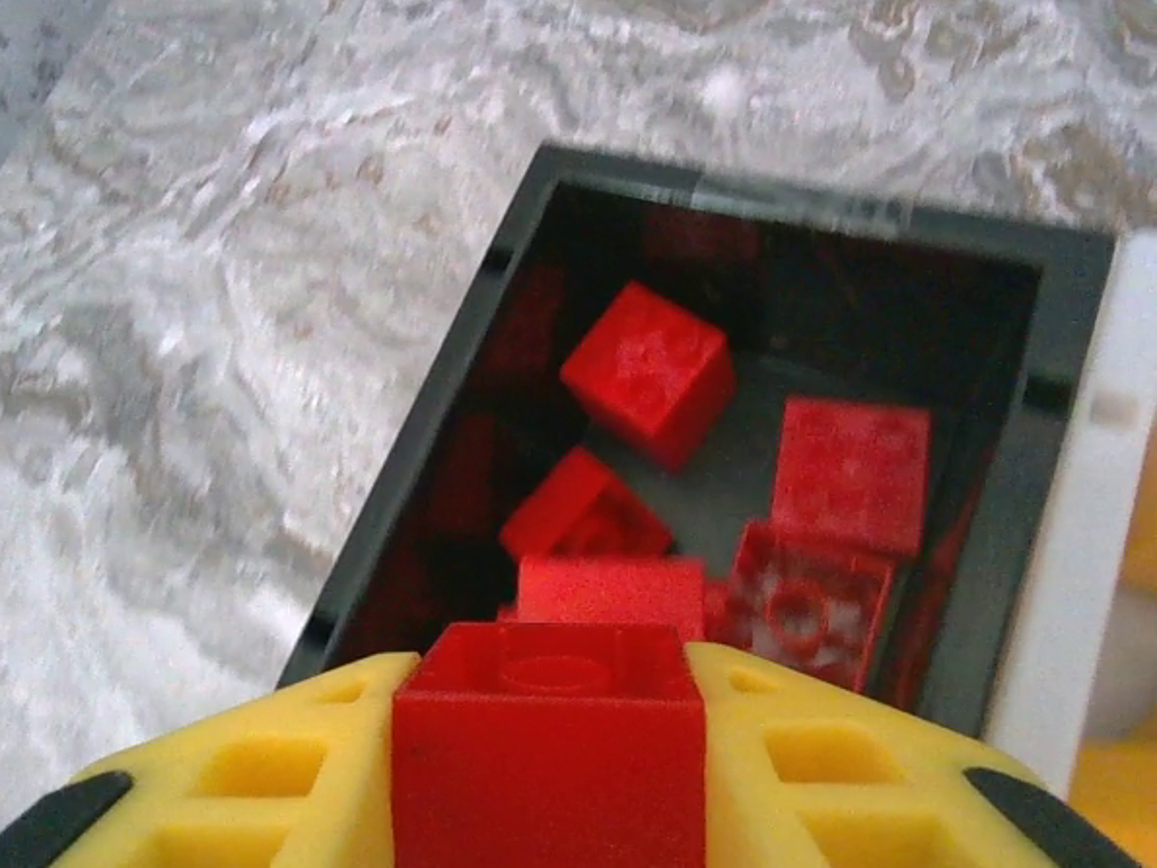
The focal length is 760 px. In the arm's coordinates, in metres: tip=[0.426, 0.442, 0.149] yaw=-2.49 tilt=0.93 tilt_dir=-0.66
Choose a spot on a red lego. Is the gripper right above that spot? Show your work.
Red lego: pixel (551, 771)
Spot straight below the gripper: (546, 689)
Offset right in the picture ~ 0.008 m
Offset up in the picture ~ -0.008 m
Picture right, in the arm's axes = (cos(yaw), sin(yaw)) = (cos(-2.49), sin(-2.49)) = (-0.795, -0.606)
Picture up, in the arm's axes = (-sin(yaw), cos(yaw)) = (0.606, -0.795)
Move = offset right * picture right + offset up * picture up = 0.008 * (-0.795, -0.606) + (-0.008) * (0.606, -0.795) = (-0.011, 0.002) m
New position = tip + move = (0.426, 0.442) + (-0.011, 0.002) = (0.415, 0.444) m
Distance to move = sqrt((-0.011)**2 + 0.002**2) = 0.011 m
Lined up (within 0.02 m)? 0.011 < 0.02, so yes
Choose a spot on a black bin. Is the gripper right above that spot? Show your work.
Black bin: pixel (415, 503)
Spot straight below the gripper: (546, 689)
Offset right in the picture ~ -0.045 m
Offset up in the picture ~ 0.043 m
Picture right, in the arm's axes = (cos(yaw), sin(yaw)) = (cos(-2.49), sin(-2.49)) = (-0.795, -0.606)
Picture up, in the arm's axes = (-sin(yaw), cos(yaw)) = (0.606, -0.795)
Move = offset right * picture right + offset up * picture up = -0.045 * (-0.795, -0.606) + 0.043 * (0.606, -0.795) = (0.062, -0.007) m
New position = tip + move = (0.426, 0.442) + (0.062, -0.007) = (0.488, 0.435) m
Distance to move = sqrt(0.062**2 + (-0.007)**2) = 0.062 m
Lined up (within 0.02 m)? 0.062 >= 0.02, so no
